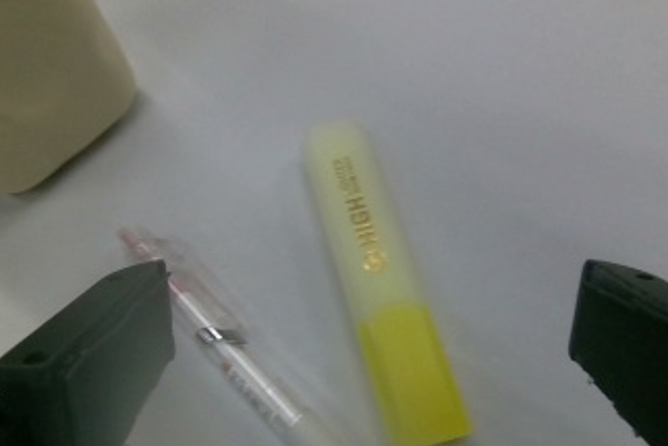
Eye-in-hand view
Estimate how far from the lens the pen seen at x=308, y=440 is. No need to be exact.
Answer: Estimated at 5 inches.
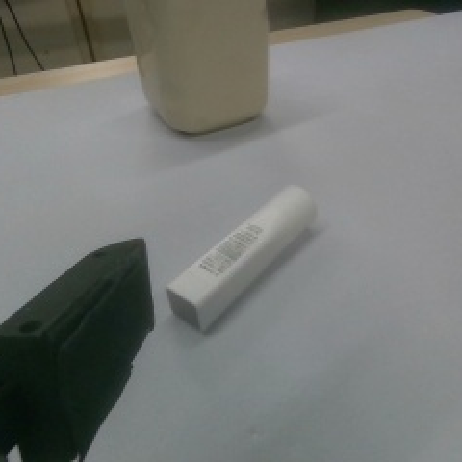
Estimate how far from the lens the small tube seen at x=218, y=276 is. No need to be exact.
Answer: Estimated at 7 inches.
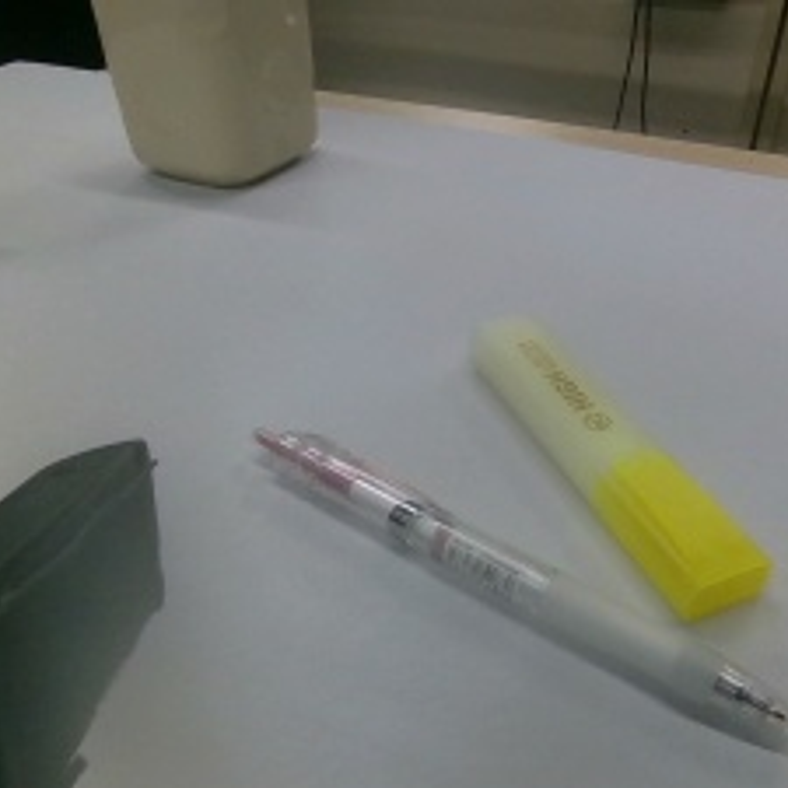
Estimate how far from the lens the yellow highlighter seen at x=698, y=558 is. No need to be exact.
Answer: Estimated at 7 inches.
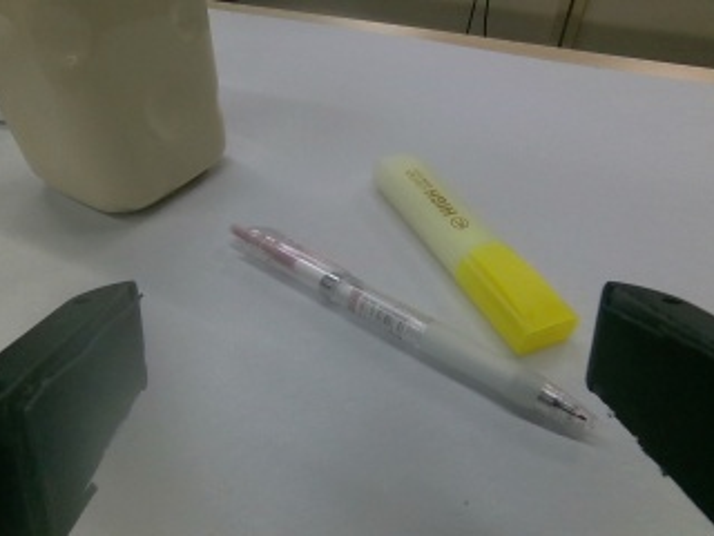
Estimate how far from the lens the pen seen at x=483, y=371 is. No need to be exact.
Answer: Estimated at 6 inches.
